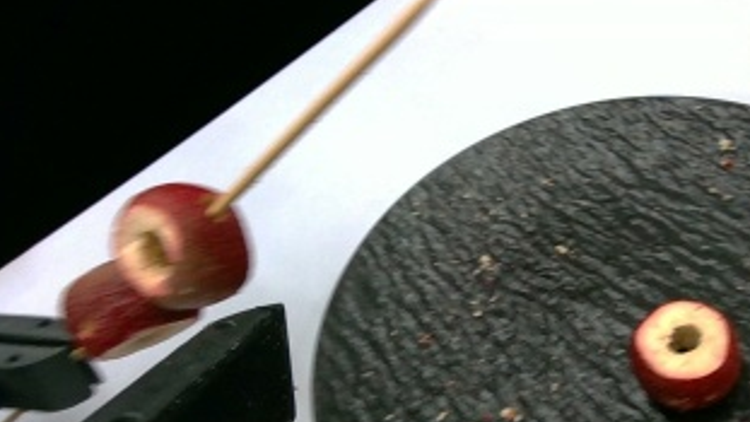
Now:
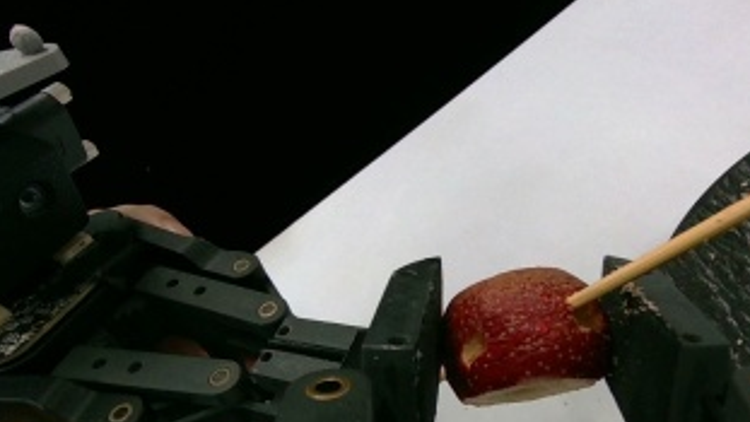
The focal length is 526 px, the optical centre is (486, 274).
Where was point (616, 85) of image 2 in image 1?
[360, 105]
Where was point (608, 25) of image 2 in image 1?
[363, 46]
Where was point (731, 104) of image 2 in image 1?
[440, 130]
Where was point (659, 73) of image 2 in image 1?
[394, 97]
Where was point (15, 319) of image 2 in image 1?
out of view
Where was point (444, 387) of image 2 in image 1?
hidden
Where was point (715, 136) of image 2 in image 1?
[423, 157]
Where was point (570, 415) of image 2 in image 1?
hidden
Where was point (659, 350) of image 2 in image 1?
on the gripper
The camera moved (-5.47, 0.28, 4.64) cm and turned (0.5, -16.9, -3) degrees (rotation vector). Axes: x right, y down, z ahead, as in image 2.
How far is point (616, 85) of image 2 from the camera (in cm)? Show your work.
Same point in image 1: (360, 105)
Lens distortion: small
Corrected for the turn = (360, 105) rotated by (-0.5, 16.9, 3) degrees = (526, 112)
Shift in x = 526 - 616 = -90 px
Pixels from centre = 526 - 486 = 40 px
Depth = (focal length * move right - pixels from centre * move ahead) / shift = (526 * (-5.47) - 40 * 4.64) / (-90) = (-2877.22 - 185.6) / (-90) = -3062.82 / (-90) = 34.0 cm
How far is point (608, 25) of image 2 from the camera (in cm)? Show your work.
Same point in image 1: (363, 46)
Lens distortion: small
Corrected for the turn = (363, 46) rotated by (-0.5, 16.9, 3) degrees = (532, 54)
Shift in x = 532 - 608 = -76 px
Pixels from centre = 532 - 486 = 46 px
Depth = (focal length * move right - pixels from centre * move ahead) / shift = (526 * (-5.47) - 46 * 4.64) / (-76) = (-2877.22 - 213.44) / (-76) = -3090.66 / (-76) = 40.7 cm
